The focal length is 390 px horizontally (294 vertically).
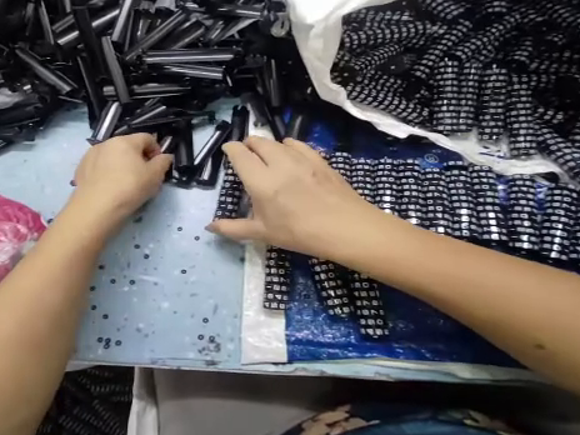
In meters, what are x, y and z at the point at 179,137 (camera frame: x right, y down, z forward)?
(-0.120, -0.116, 0.405)

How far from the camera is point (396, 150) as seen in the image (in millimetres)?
440

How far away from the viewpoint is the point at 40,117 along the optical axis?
0.378 meters

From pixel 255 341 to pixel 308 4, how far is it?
0.409 metres

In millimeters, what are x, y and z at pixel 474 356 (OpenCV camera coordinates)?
(135, 134, 370)

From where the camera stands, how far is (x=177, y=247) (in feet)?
1.235

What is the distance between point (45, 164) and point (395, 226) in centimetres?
36.5

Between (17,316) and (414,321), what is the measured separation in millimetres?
301

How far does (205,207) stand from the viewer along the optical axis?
39.4cm

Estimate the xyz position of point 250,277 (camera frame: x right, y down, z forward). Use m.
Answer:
(-0.037, 0.068, 0.367)

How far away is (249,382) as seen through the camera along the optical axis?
420 mm

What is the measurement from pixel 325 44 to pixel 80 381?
0.876 meters

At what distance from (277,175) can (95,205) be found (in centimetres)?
14.6

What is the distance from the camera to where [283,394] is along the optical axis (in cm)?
42.5

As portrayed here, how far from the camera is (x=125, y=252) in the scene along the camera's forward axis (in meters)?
0.368

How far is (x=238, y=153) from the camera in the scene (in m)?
0.322

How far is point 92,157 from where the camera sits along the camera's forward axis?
1.044ft
